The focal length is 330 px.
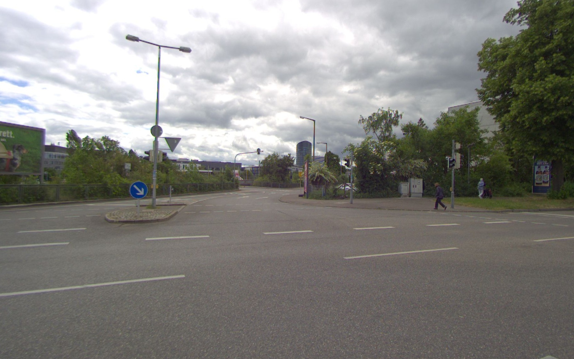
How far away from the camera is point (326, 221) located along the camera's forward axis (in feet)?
38.3

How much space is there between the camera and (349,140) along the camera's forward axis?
2521cm

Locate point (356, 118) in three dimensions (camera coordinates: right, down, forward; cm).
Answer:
(578, -483, 2750)

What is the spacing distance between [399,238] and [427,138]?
21264mm

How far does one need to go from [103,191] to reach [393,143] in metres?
23.0

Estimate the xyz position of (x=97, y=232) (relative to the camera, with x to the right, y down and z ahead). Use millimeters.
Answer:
(-4937, 1310, 8668)

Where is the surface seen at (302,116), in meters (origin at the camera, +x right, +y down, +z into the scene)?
(2.12, -8.17, 44.63)

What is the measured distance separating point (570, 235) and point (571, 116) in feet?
54.3

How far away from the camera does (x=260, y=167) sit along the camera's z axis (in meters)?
74.9

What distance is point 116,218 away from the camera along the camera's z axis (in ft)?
35.9

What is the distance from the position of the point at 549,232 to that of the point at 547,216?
6680 mm

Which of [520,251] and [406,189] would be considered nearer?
[520,251]

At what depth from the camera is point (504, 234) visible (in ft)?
30.7

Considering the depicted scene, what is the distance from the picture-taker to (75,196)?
23.4 m

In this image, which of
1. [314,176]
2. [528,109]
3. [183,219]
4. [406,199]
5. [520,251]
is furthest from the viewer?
[314,176]

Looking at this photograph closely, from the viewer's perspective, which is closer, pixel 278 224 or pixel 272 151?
pixel 278 224

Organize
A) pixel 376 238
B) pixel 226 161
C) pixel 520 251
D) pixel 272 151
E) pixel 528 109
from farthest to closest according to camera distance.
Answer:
1. pixel 272 151
2. pixel 226 161
3. pixel 528 109
4. pixel 376 238
5. pixel 520 251

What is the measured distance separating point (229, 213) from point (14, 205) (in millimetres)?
13063

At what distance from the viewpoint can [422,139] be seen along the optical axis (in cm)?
2851

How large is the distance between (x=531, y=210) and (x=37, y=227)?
22.2 meters

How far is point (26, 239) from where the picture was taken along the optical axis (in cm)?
753

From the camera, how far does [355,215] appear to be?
14.1 meters

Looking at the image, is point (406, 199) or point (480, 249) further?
point (406, 199)
